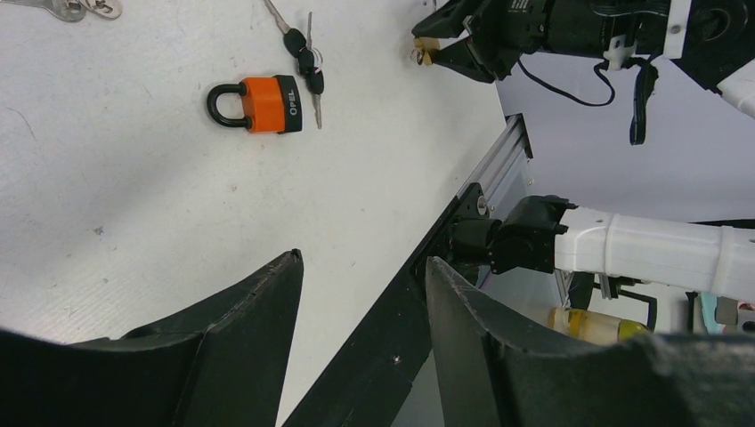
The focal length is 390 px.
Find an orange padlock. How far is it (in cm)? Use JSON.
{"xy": [271, 100], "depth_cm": 29.9}
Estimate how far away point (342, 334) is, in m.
0.39
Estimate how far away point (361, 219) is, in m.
0.41
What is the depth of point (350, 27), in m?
0.39
